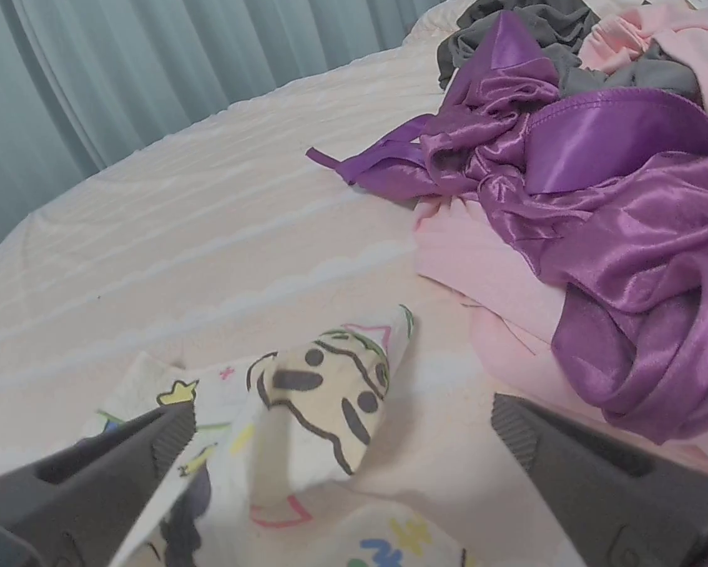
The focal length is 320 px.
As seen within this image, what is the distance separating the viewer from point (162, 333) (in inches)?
7.14

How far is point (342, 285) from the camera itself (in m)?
0.17

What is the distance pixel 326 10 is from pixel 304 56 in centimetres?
19.0

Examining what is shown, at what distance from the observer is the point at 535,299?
0.11m

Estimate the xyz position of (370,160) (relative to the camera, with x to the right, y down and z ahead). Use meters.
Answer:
(0.011, -0.078, 0.198)

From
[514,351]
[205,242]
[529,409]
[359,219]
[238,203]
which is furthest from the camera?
[238,203]

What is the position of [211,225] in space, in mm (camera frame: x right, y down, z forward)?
(-126, -50, 267)

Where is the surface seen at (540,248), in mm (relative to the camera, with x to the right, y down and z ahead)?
(70, -12, 113)

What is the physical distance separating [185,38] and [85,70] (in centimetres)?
42.6

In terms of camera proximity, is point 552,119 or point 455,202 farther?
point 455,202

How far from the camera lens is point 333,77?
2.077ft

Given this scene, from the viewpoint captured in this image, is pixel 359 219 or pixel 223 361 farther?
pixel 359 219

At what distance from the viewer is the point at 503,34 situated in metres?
0.14

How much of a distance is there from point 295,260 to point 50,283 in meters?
0.35

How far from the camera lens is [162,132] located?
1.05 meters

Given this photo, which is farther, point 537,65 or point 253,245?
point 253,245

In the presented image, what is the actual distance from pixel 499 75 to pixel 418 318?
131mm

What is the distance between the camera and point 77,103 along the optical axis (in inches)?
34.66

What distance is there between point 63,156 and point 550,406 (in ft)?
5.43

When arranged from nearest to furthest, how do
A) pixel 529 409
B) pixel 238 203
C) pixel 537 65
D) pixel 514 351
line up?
pixel 529 409 < pixel 514 351 < pixel 537 65 < pixel 238 203

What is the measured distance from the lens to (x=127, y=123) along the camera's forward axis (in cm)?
98.8

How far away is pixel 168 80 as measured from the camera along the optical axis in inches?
36.82

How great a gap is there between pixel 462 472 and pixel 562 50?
0.810ft
